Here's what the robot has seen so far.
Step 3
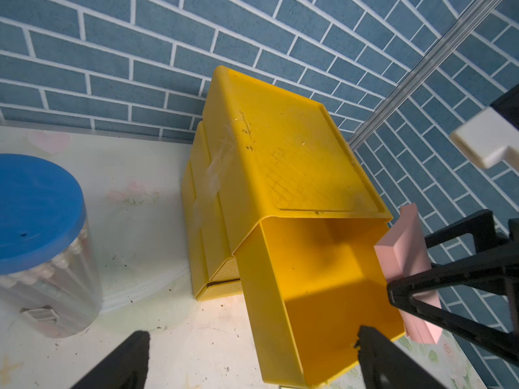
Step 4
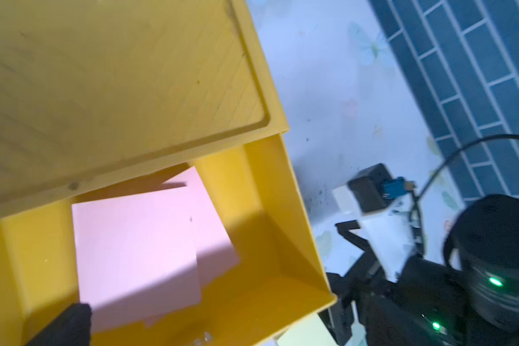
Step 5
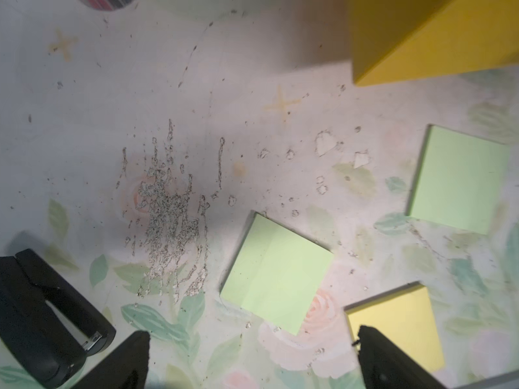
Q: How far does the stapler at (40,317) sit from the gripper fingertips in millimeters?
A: 179
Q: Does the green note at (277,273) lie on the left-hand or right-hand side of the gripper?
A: right
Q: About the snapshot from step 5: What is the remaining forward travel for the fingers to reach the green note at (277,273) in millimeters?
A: 88
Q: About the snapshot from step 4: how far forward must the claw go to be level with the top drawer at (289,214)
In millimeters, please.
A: 99
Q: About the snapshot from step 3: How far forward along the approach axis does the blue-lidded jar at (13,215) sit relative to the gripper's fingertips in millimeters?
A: 41
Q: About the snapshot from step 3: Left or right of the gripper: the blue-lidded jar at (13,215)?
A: left
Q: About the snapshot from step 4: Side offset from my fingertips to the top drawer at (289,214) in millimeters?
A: right: 44
